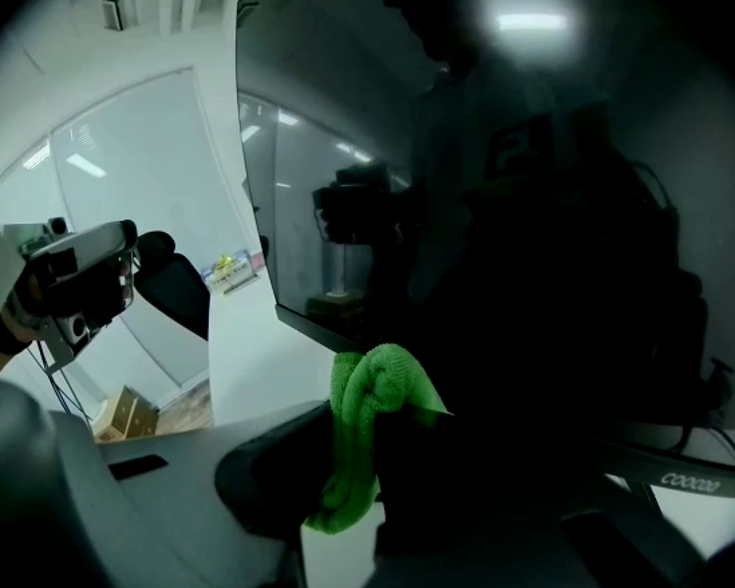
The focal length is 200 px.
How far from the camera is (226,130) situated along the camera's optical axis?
1081mm

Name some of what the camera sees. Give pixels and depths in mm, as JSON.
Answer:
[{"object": "bunched bright green microfibre cloth", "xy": [367, 414], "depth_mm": 85}]

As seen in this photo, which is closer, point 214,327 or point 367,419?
point 367,419

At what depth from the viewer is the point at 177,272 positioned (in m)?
0.725

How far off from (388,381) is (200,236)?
1.752m

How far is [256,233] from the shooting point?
58.13 inches

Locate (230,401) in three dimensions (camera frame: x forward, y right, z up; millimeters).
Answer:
(276, -230, -180)

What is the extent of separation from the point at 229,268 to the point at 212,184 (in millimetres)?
1021

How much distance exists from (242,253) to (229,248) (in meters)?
0.843

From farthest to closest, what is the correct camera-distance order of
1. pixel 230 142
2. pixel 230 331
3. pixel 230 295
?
pixel 230 142, pixel 230 295, pixel 230 331

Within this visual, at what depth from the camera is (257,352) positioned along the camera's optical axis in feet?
1.189

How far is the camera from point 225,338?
43.6 centimetres

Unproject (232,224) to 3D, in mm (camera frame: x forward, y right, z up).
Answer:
(1347, -1039, 548)

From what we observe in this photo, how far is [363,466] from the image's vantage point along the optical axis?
8.5cm

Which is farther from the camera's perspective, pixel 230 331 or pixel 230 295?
pixel 230 295

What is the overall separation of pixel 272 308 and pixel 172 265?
71.2 cm

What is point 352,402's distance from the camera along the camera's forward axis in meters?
0.086

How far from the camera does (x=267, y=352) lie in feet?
1.172
